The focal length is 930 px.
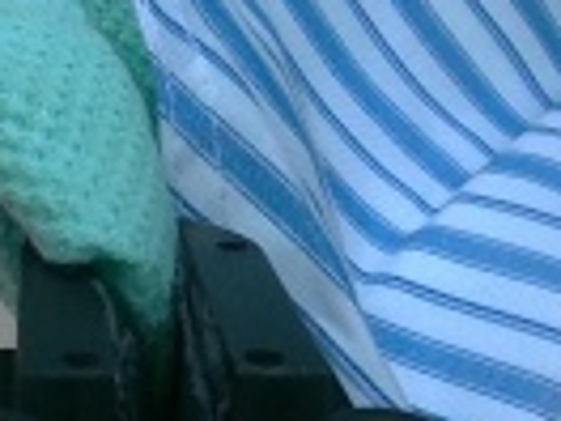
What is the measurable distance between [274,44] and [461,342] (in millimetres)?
48

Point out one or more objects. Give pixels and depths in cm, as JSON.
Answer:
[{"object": "striped cloth", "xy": [444, 82], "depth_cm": 15.4}, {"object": "green cloth", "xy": [36, 104], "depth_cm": 9.1}]

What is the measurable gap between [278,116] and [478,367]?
0.041 metres

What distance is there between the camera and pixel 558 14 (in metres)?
0.166

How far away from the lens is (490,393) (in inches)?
4.82

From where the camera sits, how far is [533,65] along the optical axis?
16.3cm

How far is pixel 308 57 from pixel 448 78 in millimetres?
25

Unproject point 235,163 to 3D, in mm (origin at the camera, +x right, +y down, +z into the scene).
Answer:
(-6, -6, 118)

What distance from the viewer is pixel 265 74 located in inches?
5.07

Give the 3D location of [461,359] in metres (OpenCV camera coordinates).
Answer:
(0.023, 0.020, 0.126)

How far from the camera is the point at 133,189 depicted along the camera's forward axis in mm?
94

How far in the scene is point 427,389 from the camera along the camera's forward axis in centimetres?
12.3

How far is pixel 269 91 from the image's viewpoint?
0.128 meters

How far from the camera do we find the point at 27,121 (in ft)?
0.294
